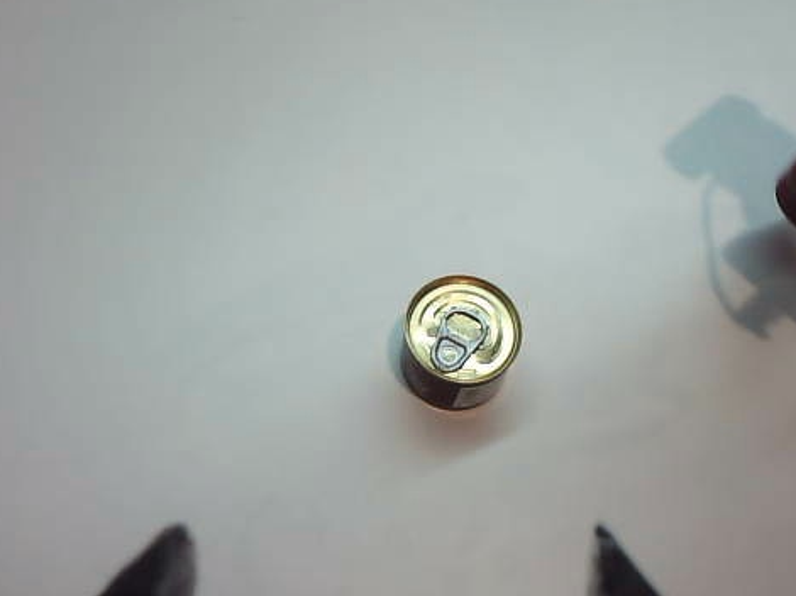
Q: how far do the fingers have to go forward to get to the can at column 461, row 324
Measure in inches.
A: 8.4
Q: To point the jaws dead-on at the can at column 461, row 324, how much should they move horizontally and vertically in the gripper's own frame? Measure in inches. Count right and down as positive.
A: (0.3, 4.4)
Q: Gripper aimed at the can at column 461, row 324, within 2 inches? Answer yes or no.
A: No.
